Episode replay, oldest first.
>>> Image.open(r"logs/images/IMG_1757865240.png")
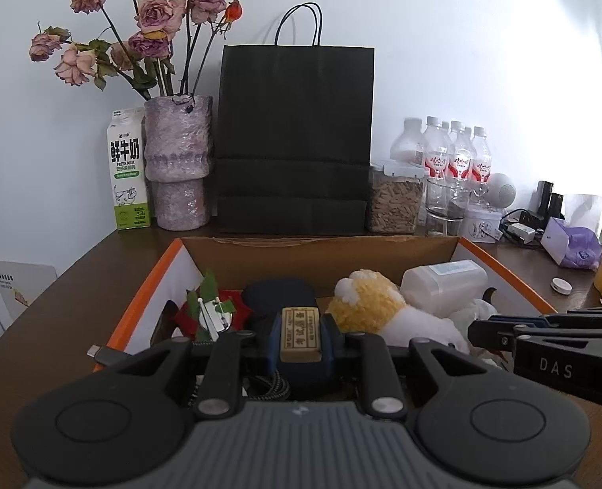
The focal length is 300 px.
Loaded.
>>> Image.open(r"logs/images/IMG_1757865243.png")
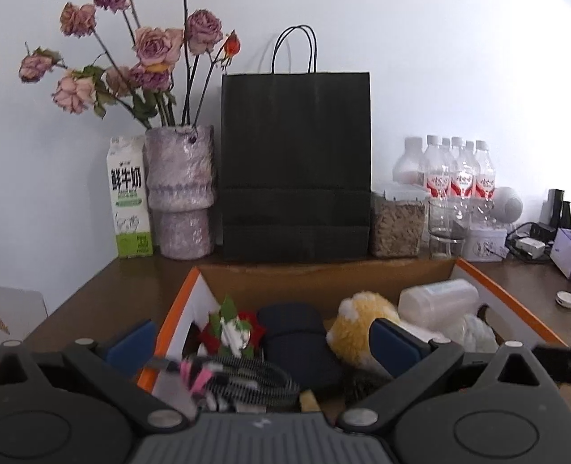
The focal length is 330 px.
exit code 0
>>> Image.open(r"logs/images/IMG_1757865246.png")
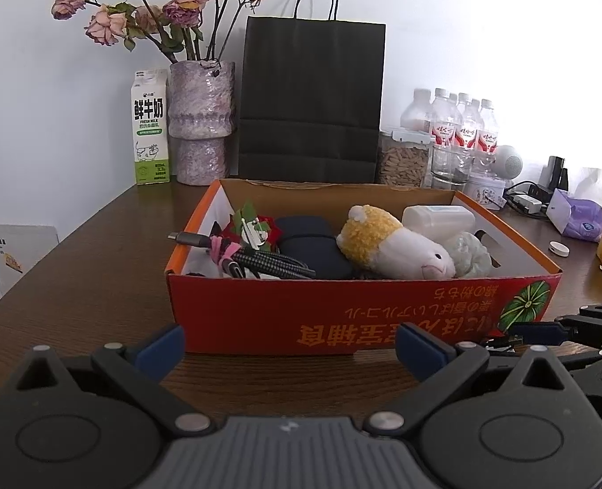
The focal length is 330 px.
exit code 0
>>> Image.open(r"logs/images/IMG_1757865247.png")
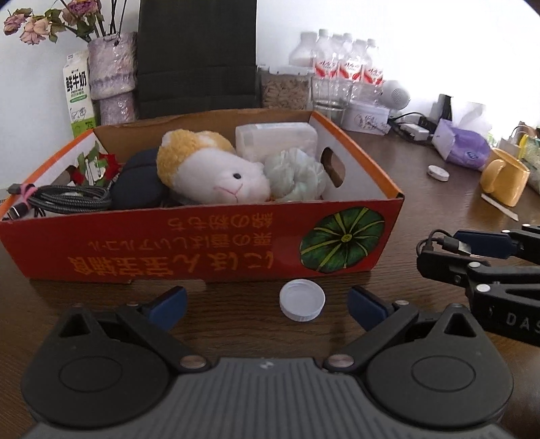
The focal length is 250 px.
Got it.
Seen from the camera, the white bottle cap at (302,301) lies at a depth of 6.3 inches.
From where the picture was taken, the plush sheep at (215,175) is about 7.8 inches away.
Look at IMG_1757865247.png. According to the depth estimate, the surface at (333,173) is 10.2 inches from the camera.
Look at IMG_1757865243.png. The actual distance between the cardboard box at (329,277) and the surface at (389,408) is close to 12.9 inches.
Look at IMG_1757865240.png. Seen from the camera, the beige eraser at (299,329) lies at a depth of 4.9 inches.
